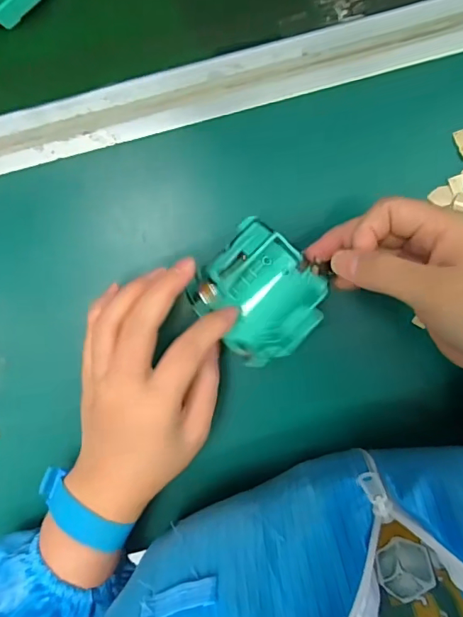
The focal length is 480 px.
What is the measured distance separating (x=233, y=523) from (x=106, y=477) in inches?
3.33

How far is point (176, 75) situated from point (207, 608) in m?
0.32

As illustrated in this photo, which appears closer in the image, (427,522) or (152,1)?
(427,522)

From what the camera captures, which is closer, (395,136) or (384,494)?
(384,494)

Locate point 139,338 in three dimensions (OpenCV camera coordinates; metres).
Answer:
(-0.052, 0.017, 0.269)

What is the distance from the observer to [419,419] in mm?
378

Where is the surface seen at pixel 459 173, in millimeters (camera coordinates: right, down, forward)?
(158, -94, 335)

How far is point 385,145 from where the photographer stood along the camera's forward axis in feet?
1.11

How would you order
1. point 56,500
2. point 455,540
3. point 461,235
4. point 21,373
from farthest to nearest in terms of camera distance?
point 21,373
point 56,500
point 461,235
point 455,540

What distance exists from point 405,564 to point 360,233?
177mm

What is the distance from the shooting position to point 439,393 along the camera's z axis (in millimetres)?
369

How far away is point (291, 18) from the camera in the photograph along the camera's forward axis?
323mm

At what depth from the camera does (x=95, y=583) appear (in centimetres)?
30.4

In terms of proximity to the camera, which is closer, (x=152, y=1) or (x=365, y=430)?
(x=152, y=1)

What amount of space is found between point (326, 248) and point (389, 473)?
0.14 meters

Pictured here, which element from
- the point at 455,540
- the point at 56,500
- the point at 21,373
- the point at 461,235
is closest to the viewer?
the point at 455,540

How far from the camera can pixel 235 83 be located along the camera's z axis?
1.074 ft

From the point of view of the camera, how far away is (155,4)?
33.7 centimetres

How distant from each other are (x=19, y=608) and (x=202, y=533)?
0.13m

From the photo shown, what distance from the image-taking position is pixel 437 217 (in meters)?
0.26

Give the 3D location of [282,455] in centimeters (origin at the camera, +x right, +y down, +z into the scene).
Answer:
(4.3, 12.2, 39.7)

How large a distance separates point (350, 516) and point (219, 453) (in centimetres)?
15.8

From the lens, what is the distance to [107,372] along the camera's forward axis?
0.28m
